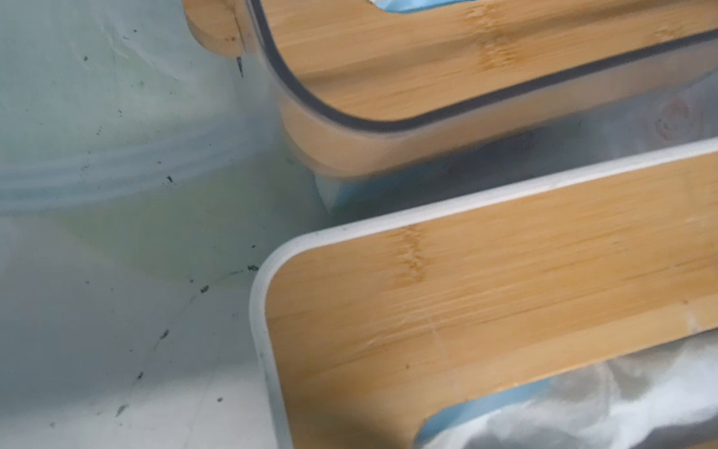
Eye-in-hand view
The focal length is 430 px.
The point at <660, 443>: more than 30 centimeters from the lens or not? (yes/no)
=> No
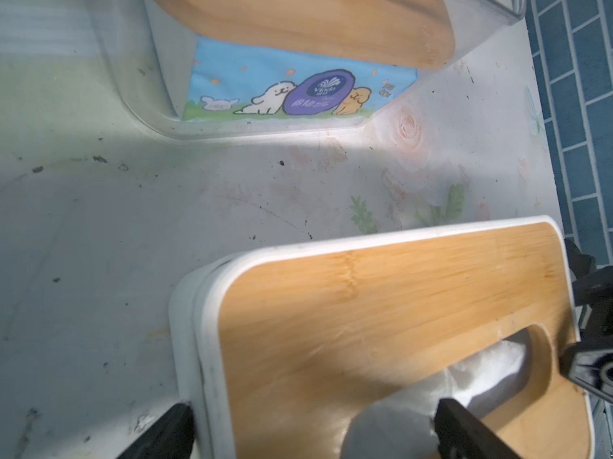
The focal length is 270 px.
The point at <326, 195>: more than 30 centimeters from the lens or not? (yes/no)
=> No
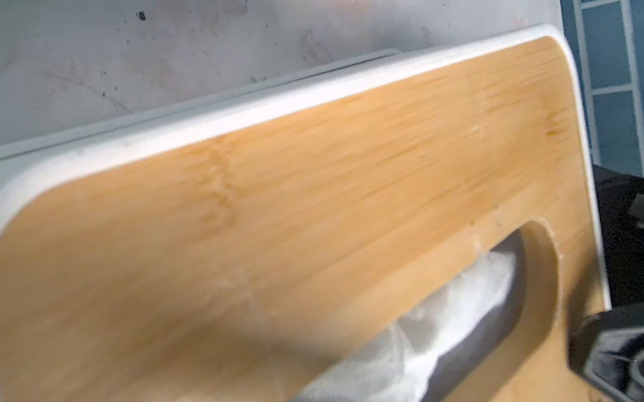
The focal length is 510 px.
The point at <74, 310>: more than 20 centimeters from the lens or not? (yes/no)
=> No
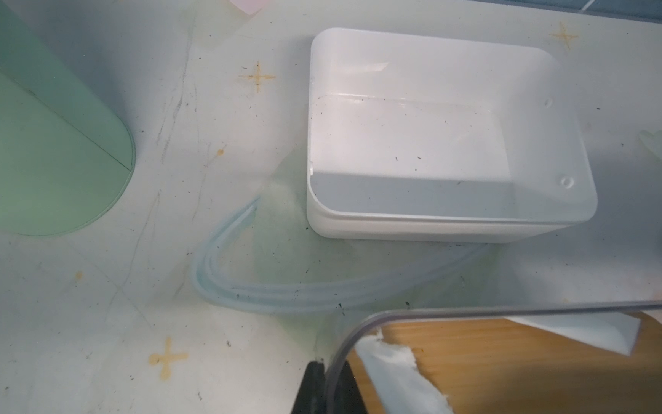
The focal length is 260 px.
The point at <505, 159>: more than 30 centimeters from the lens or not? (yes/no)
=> No
